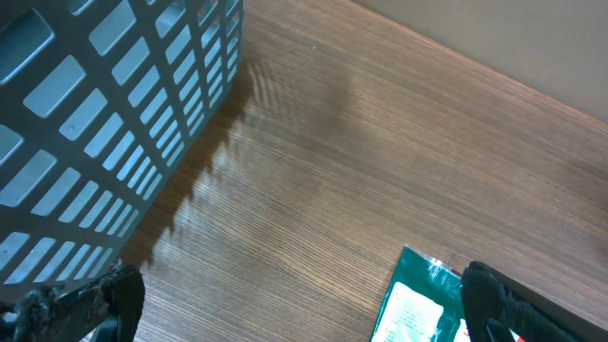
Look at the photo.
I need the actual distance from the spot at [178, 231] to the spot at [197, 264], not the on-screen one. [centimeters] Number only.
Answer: 4.0
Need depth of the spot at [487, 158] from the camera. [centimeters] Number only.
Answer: 39.5
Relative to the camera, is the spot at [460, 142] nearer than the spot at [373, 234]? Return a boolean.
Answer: False
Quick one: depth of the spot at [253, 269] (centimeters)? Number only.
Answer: 31.3
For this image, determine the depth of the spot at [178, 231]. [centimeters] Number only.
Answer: 31.8
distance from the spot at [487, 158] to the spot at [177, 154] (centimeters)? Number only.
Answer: 37.3
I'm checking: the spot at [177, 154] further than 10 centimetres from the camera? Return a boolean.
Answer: True
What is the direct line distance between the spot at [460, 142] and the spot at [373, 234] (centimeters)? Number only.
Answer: 17.4
